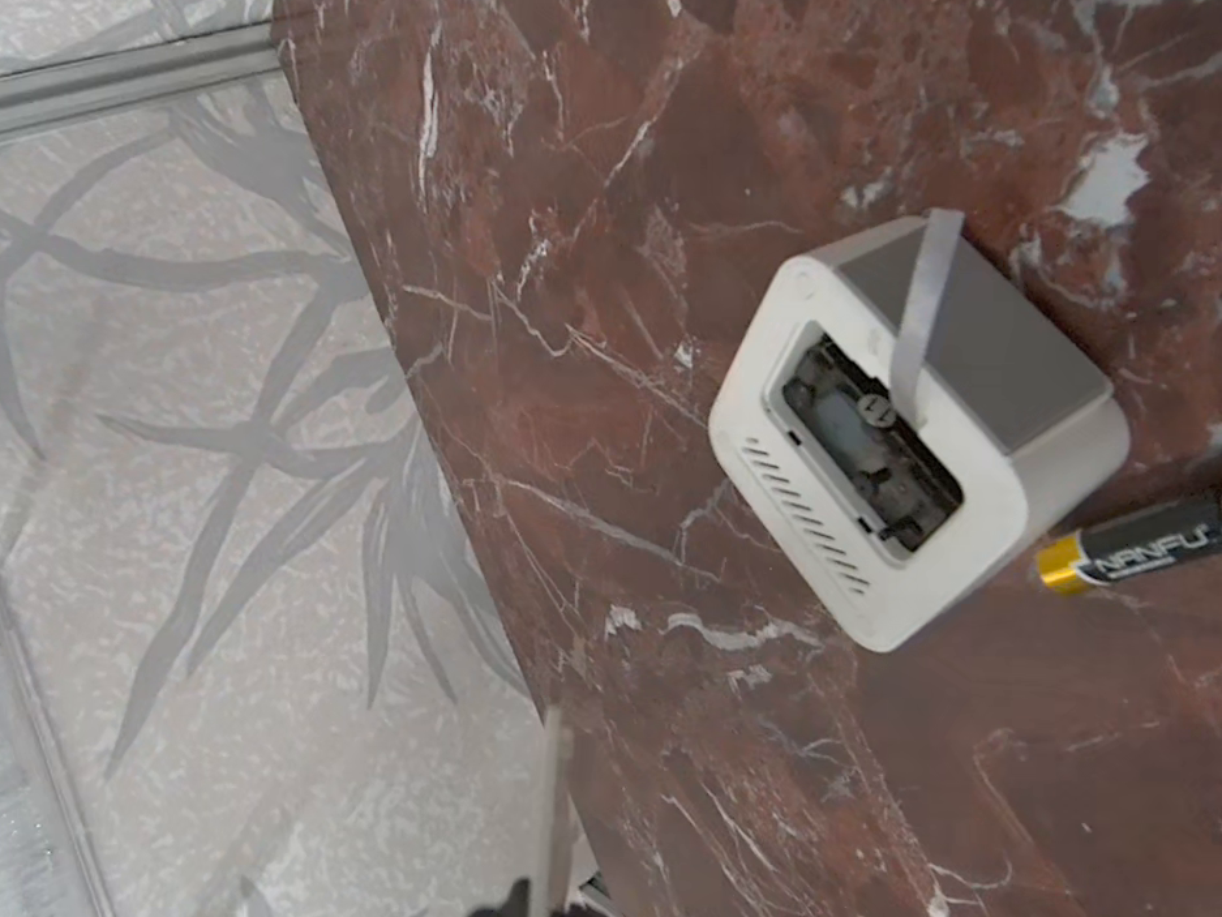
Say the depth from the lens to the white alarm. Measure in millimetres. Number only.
210
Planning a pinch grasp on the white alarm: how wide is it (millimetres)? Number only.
94
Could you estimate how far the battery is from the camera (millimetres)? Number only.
184
